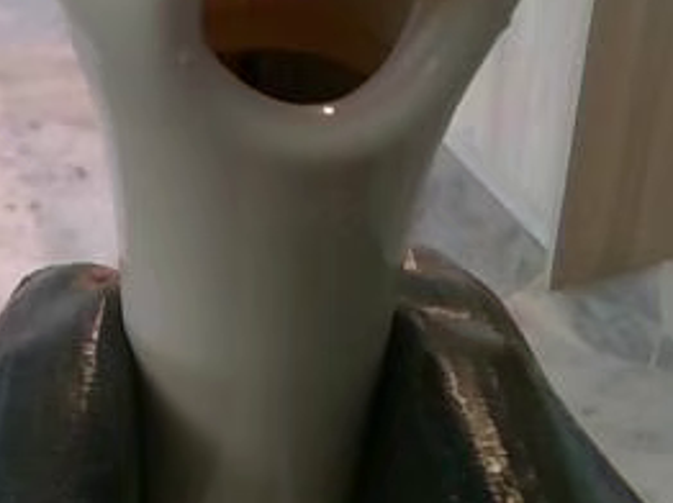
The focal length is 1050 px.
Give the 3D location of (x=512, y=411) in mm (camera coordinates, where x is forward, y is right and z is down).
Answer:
(74, 12, 11)

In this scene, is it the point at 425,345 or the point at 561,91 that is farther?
the point at 561,91

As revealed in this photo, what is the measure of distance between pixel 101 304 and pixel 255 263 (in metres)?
0.018

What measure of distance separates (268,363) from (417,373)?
1.1 cm

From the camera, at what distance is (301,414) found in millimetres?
78

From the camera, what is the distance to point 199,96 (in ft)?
0.202

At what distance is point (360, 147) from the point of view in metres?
0.065

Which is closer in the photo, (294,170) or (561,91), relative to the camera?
(294,170)

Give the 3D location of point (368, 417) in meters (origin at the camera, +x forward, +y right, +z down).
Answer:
(0.083, 0.002, 0.013)

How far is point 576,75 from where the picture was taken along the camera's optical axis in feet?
3.620

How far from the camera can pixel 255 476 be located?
8.2cm

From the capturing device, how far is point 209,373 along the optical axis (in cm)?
7.5

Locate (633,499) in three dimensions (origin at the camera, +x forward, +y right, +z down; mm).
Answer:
(75, 20, 17)

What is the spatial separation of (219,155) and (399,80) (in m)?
0.012

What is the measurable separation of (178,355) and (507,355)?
0.081 feet

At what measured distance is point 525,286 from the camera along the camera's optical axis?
127.9 centimetres

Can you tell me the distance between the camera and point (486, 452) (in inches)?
2.76

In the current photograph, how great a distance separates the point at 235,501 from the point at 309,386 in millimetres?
14

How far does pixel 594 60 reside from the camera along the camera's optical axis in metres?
1.082
